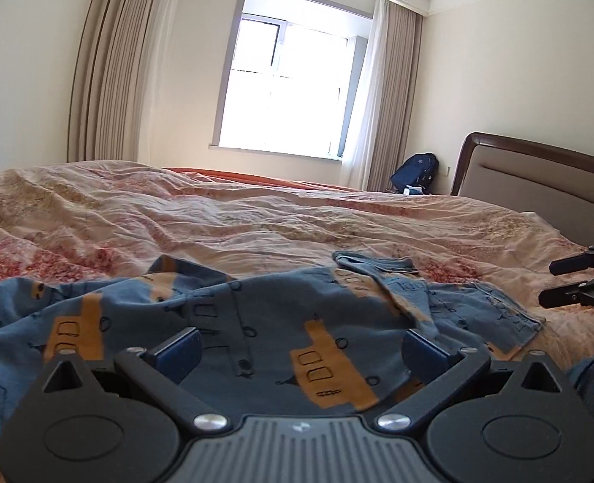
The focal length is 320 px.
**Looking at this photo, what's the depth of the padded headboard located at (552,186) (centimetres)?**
127.1 cm.

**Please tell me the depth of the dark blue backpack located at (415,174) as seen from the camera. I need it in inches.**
98.2 in.

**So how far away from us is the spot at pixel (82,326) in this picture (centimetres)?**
16.5 cm.

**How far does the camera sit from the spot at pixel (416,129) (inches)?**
109.1 in.

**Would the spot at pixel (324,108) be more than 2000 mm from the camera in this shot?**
Yes.

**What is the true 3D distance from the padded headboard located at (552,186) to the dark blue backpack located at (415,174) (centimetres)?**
131.1 cm.

